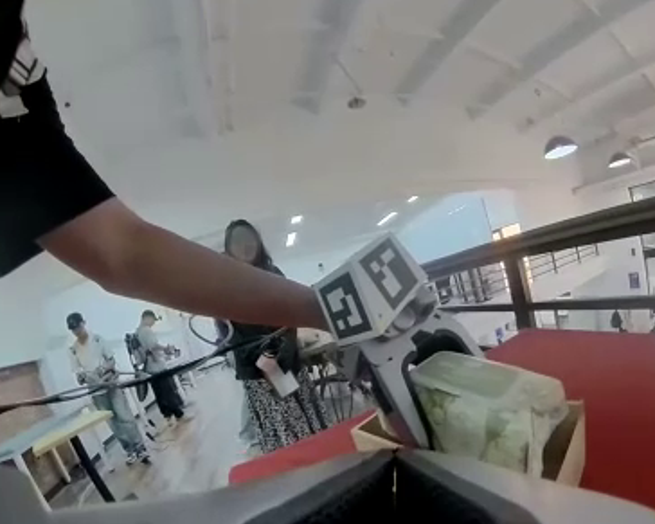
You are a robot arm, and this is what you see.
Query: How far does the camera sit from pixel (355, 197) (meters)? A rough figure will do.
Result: Its depth is about 4.0 metres.
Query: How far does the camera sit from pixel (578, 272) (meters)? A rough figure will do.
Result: Its depth is about 4.6 metres.
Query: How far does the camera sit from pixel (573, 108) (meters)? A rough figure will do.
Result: Its depth is about 3.6 metres.
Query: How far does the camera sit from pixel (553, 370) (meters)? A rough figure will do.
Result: Its depth is about 0.4 metres.
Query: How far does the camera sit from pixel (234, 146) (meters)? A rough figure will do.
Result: Its depth is about 3.7 metres.
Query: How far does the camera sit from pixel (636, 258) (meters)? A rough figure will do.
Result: Its depth is about 3.8 metres.
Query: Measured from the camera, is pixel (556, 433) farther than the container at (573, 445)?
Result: Yep.
